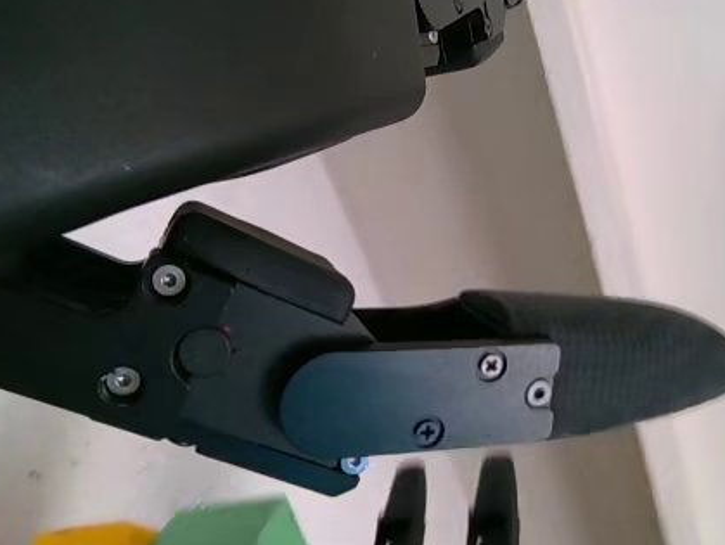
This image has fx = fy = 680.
**The surface at column 594, row 530 is how far from the camera? In inches, please. Reply in plain English.**
About 36.4 in from the camera.

**The surface at column 144, row 514 is how far from the camera? In inches, please. Reply in plain English.**
About 14.6 in from the camera.

**The surface at column 710, row 196 is how far from the camera? In inches, please. Reply in plain English.**
About 26.1 in from the camera.

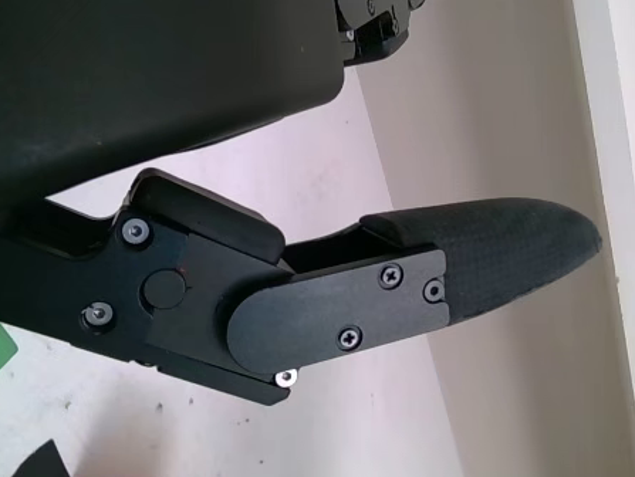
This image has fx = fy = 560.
**The surface at column 252, row 278 is how far from the camera? In inches, please. Reply in plain English.**
About 3.1 in from the camera.

**The surface at column 209, row 418 is how far from the camera? In inches, please. Reply in plain English.**
About 12.2 in from the camera.

**The surface at column 624, row 118 is how far from the camera? In inches, please. Reply in plain English.**
About 22.5 in from the camera.

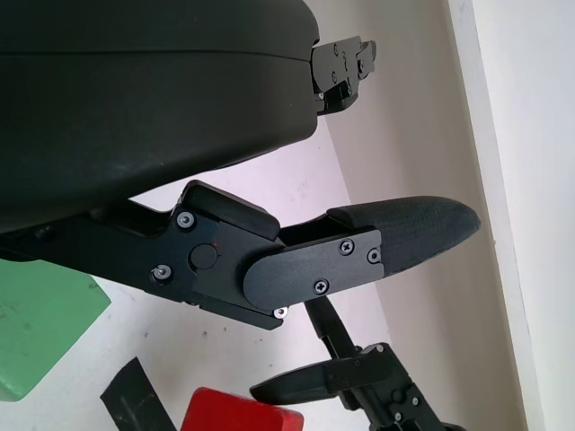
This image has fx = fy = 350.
**The surface at column 41, row 404 is how far from the camera? In inches, please. Reply in plain English.**
About 6.4 in from the camera.

**The surface at column 553, row 303 is how far from the camera? In inches, please. Reply in plain English.**
About 25.3 in from the camera.

**The surface at column 206, row 374 is how far from the camera? In inches, please. Reply in plain English.**
About 10.5 in from the camera.

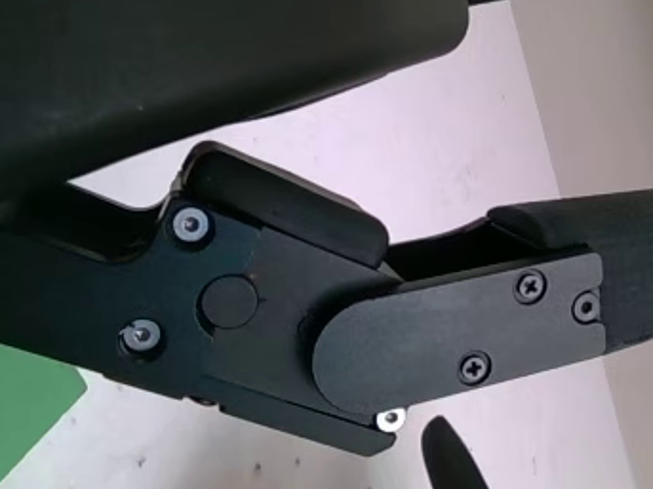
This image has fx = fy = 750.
**The surface at column 543, row 18 is how far from the camera? In inches, please. Reply in plain English.**
About 23.3 in from the camera.

**The surface at column 503, row 429 is how far from the camera? In inches, please. Reply in plain English.**
About 18.8 in from the camera.

**The surface at column 61, row 398 is how far from the camera? In inches, please. Reply in plain English.**
About 6.3 in from the camera.

